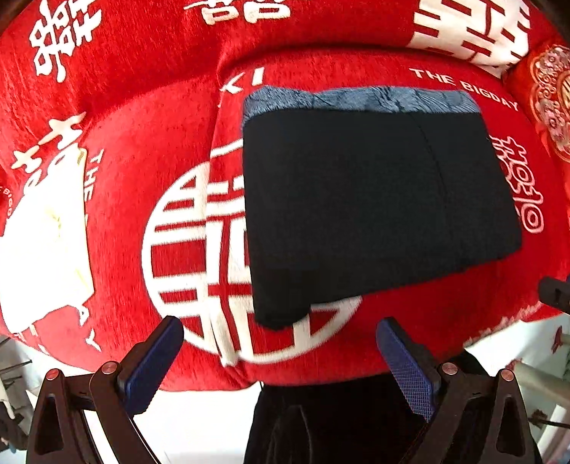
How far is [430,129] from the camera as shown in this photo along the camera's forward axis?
17.7 cm

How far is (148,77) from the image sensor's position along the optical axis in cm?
29.9

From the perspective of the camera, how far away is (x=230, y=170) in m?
0.285

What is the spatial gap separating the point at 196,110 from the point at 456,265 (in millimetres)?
395

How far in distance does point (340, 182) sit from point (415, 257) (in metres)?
0.079

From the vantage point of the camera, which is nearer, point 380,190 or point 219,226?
point 380,190

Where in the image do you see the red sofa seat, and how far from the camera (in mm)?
[124,149], 295 mm

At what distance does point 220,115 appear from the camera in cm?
32.2

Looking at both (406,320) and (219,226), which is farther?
(219,226)

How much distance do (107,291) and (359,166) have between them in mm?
329

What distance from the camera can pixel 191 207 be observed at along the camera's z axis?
0.893ft

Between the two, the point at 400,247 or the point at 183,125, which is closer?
the point at 400,247

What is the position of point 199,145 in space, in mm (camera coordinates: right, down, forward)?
(-119, -123, 302)

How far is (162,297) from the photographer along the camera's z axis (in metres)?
0.243

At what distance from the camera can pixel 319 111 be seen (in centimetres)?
17.9

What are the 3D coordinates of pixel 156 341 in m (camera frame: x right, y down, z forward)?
(-0.055, 0.045, 0.081)

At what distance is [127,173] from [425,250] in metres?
0.372

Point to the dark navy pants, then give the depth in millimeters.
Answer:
(372, 203), 163 millimeters

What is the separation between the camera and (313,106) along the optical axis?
17.7 cm
